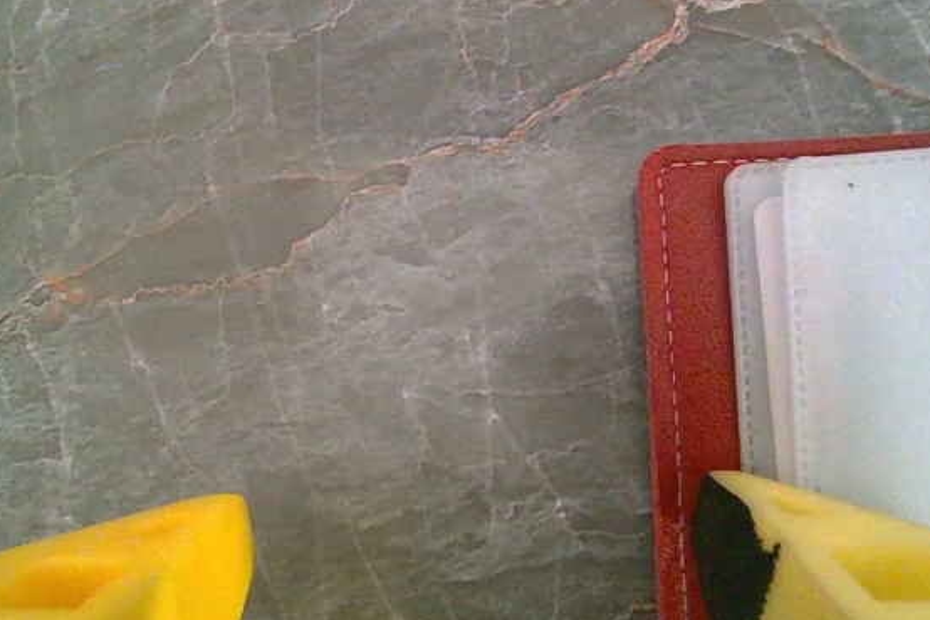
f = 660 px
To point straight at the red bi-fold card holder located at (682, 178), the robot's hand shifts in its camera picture up.
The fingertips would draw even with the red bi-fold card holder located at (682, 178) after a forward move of 3.1cm.
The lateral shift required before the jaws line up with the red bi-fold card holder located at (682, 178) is 3.3cm to the right.
